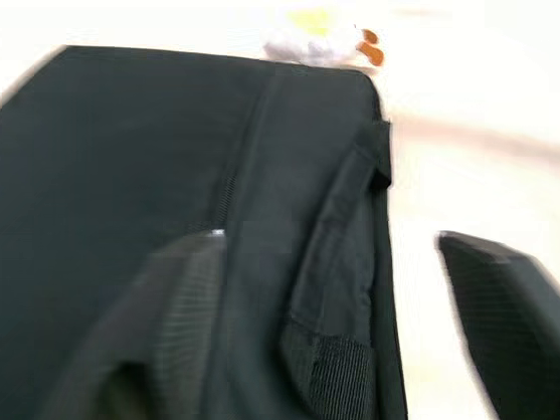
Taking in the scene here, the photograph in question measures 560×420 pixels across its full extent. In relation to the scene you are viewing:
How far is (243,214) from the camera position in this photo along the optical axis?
0.750 ft

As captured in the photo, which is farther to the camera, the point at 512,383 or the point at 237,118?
the point at 237,118

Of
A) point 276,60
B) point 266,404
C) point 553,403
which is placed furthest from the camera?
point 276,60

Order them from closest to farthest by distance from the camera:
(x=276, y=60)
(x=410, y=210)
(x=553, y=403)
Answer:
1. (x=553, y=403)
2. (x=410, y=210)
3. (x=276, y=60)

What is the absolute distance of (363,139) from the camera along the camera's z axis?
27.6 centimetres

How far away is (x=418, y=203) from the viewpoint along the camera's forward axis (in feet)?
0.828

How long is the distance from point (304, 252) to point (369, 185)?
69 mm

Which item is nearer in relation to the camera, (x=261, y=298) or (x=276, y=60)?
(x=261, y=298)

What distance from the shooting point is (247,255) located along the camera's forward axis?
0.216 meters

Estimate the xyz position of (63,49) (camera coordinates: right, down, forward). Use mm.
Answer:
(-185, -137, 340)

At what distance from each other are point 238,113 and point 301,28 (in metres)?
0.140

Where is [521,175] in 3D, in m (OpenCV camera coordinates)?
(0.169, -0.024, 0.271)

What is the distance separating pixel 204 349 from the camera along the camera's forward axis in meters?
0.083

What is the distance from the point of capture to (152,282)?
71mm

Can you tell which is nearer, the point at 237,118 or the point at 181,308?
the point at 181,308

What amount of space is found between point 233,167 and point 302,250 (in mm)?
69

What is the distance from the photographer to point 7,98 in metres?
0.298

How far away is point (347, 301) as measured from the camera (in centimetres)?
20.8

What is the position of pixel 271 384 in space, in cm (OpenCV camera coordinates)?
(-0.4, 8.0, 18.2)

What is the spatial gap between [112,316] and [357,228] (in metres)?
0.185

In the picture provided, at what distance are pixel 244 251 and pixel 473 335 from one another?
0.147m

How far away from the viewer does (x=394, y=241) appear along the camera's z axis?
0.763ft
